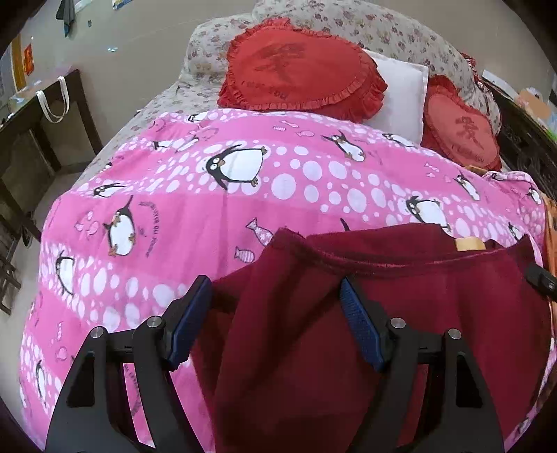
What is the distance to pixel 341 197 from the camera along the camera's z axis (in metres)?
0.167

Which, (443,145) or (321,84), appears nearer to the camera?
(321,84)

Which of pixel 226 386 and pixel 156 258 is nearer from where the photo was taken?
pixel 226 386

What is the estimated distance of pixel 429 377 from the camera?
53 millimetres

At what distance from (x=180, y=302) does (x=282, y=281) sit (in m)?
0.051

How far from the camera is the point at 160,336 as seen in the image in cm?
6.5

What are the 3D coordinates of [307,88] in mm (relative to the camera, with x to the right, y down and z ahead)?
(70, -303, 394)

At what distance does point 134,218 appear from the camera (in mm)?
154

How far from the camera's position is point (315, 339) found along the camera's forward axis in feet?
0.328

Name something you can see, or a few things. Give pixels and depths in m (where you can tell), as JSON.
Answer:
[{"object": "dark red fleece garment", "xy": [400, 313]}, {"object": "dark wooden table", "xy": [48, 147]}, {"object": "yellow label", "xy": [469, 243]}, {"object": "white pillow", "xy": [400, 97], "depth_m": 0.429}, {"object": "pink penguin blanket", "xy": [208, 208], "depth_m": 0.156}]

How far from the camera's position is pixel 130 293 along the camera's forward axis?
0.440ft

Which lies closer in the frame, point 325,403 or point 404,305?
point 325,403

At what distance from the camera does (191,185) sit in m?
0.167

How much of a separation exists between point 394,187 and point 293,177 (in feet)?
0.356

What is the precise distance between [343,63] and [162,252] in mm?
503

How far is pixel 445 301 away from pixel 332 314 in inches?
3.38

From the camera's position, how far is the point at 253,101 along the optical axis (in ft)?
1.436

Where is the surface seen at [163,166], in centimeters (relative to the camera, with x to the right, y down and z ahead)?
(-12.3, -6.7, 20.6)
